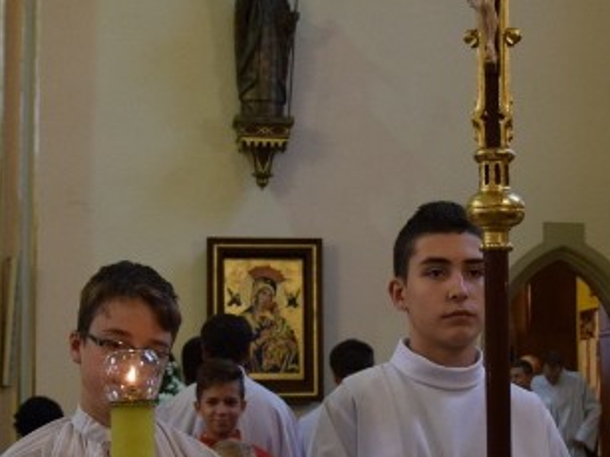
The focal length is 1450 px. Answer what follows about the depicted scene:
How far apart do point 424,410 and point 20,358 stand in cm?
746

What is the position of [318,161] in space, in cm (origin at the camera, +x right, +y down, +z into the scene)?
(11, -48, 1060)

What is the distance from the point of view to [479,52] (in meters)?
2.40

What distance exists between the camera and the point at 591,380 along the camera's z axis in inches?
539

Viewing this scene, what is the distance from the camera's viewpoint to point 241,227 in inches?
411

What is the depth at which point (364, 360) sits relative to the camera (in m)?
6.66

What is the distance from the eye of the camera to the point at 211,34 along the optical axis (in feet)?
35.0

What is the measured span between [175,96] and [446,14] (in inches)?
83.3

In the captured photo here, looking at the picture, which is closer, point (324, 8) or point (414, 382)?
point (414, 382)

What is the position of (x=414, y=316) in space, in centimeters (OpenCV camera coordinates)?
(21, 17, 271)

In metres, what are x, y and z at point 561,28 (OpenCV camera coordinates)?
(1.98, -1.54, 11.09)

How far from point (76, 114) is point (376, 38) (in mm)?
2256

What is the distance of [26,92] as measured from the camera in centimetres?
1030

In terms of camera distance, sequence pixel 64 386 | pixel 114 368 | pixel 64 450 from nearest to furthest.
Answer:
pixel 114 368
pixel 64 450
pixel 64 386

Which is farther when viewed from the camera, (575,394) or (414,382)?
(575,394)

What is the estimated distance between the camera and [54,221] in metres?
10.3

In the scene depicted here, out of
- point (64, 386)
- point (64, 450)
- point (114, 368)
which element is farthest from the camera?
point (64, 386)

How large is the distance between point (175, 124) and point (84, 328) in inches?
315

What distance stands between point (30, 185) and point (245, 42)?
1.79 m

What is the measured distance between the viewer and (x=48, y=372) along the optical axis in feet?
33.1

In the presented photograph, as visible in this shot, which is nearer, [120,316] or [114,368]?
[114,368]

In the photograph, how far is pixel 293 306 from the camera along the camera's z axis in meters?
10.3

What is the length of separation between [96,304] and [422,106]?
27.5 ft
